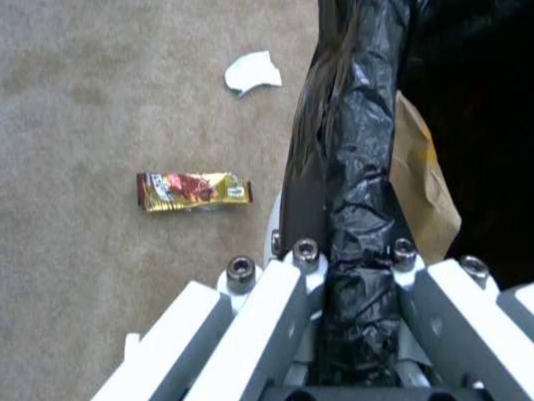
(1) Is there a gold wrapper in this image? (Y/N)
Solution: Y
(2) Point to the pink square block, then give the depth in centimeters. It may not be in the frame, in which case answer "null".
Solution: null
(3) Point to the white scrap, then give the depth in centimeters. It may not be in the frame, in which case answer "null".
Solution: (252,69), 77 centimetres
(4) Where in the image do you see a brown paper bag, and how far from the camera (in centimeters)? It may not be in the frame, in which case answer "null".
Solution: (420,191), 20 centimetres
